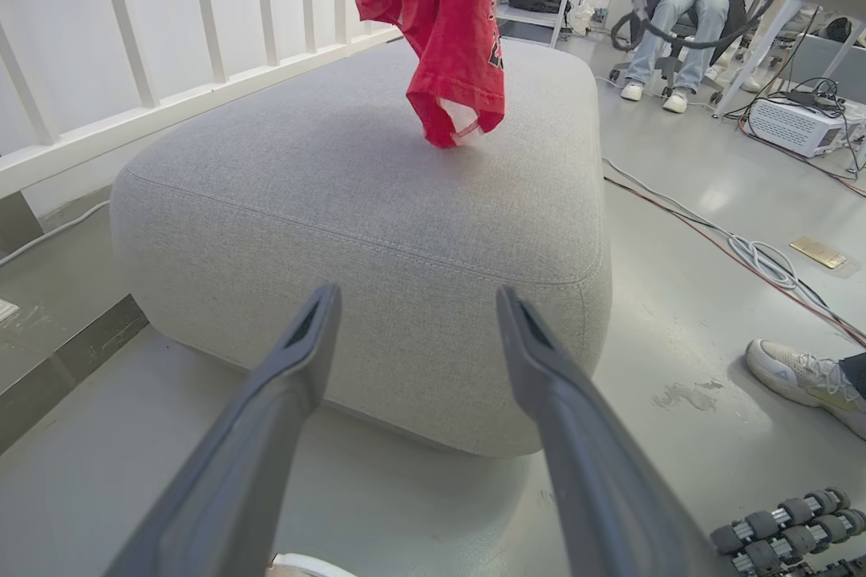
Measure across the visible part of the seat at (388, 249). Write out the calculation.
True span: about 51.6 cm
Edge pixels: (114, 251), (610, 248)
Span in pixels = sqrt((610 - 114)^2 + (251 - 248)^2) = 496 px
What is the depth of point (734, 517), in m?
0.482
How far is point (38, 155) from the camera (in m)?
0.533
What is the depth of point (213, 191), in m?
0.373
